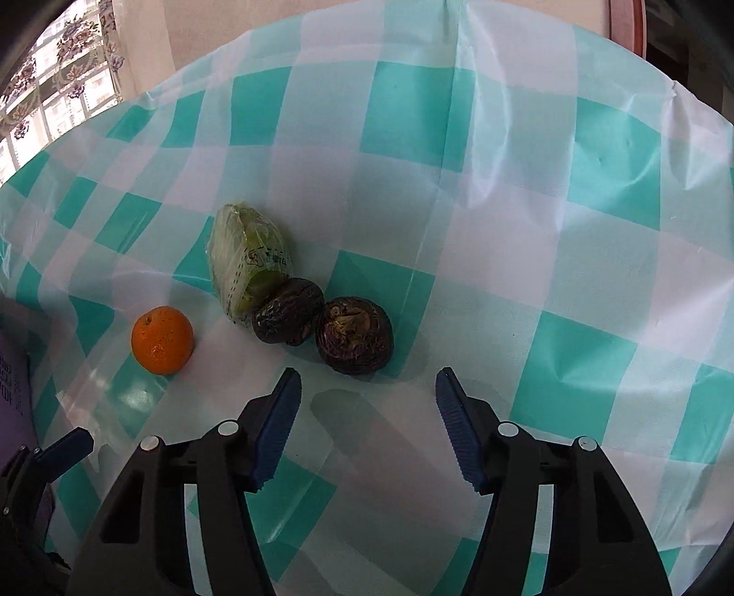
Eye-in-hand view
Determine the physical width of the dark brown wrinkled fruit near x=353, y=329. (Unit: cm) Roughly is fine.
Roughly 3 cm.
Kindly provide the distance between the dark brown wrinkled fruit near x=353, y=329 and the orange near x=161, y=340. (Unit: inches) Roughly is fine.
Roughly 4 in.
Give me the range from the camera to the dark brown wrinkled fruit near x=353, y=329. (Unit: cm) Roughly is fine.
Roughly 12 cm.
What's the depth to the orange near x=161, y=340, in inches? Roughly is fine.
Roughly 5 in.
